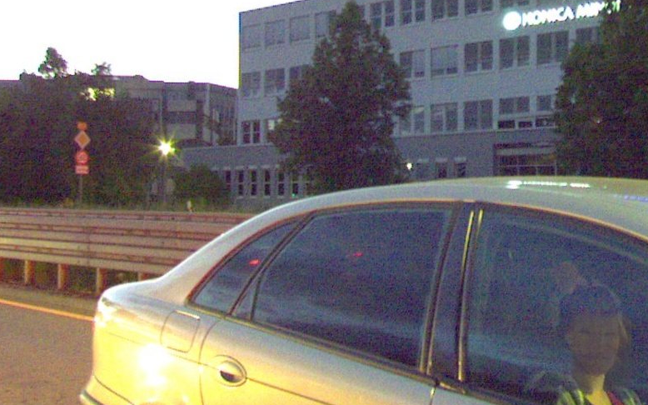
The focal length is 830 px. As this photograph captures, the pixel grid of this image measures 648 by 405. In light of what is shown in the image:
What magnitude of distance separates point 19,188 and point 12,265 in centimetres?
5410

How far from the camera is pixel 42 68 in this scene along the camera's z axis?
2616 inches

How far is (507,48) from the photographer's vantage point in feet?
166

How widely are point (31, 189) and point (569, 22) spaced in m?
41.1

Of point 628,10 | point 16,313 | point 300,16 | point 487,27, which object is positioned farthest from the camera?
point 300,16

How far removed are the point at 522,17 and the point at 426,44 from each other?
7259 millimetres

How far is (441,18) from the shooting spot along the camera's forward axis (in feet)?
177

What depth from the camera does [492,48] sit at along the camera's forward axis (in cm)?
5114

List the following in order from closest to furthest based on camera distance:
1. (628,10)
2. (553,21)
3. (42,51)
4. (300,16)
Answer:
(628,10) → (553,21) → (300,16) → (42,51)

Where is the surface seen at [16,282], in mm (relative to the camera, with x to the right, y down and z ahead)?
(-4856, 1231, 13931)

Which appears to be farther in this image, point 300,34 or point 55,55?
point 55,55

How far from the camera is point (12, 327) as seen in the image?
9.36 metres

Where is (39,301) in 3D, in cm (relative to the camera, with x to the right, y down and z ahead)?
(-364, 124, 1130)

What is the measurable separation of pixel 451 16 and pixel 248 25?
744 inches

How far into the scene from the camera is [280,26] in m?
63.7

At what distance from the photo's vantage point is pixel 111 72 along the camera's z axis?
54.2m

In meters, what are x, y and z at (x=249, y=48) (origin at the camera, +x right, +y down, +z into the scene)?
(-5.66, -11.76, 66.04)

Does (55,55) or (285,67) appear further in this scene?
(55,55)

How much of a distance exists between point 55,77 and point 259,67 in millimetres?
15746

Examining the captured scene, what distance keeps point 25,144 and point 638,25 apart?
4696cm

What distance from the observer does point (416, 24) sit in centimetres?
6213

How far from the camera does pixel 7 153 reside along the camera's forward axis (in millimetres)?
65017

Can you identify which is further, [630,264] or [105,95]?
[105,95]
